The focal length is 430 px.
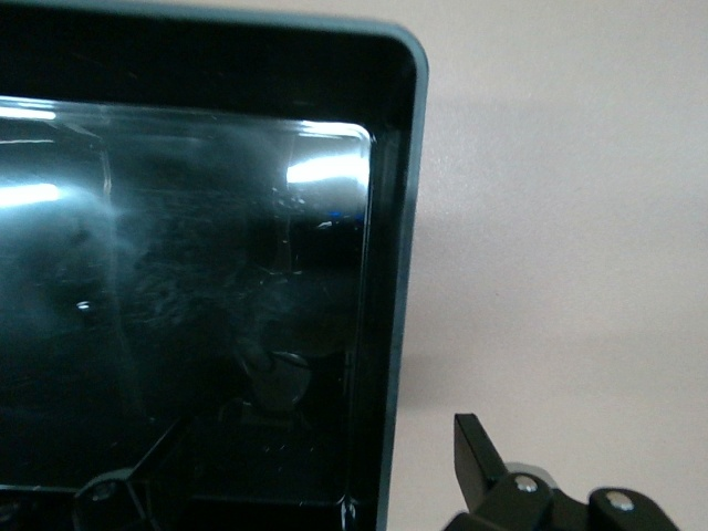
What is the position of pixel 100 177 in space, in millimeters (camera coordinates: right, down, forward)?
(-135, -47, 223)

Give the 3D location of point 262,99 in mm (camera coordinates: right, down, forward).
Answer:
(-42, -75, 191)

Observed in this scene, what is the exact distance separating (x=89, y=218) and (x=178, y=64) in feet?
0.379

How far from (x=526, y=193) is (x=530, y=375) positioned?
4.06 inches

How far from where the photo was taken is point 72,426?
0.797ft

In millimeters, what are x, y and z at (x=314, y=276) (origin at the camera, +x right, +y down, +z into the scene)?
(-23, 5, 233)

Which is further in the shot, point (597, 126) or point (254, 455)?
point (254, 455)

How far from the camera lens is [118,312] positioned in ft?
0.767

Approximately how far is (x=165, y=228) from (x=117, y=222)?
25 millimetres

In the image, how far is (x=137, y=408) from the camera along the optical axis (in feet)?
0.795

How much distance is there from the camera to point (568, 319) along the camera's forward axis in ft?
0.784

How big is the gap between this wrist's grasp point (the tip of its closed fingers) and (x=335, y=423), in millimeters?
87

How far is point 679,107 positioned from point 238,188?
0.237 metres

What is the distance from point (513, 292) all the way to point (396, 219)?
4.72 inches

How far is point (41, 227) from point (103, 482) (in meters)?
0.176

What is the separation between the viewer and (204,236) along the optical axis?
22.8 cm

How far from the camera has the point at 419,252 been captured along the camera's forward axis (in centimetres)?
23.2

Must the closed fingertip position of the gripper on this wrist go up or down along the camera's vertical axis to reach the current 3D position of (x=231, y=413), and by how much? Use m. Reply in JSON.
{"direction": "down", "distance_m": 0.024}

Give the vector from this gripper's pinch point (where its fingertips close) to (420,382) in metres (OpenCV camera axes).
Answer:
(0.047, 0.006, 0.079)

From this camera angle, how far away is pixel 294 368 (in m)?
0.240

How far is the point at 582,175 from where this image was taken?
0.751 ft

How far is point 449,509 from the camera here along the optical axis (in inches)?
10.13

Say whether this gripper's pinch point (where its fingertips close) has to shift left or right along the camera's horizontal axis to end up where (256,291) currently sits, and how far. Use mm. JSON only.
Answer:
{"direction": "left", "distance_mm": 44}
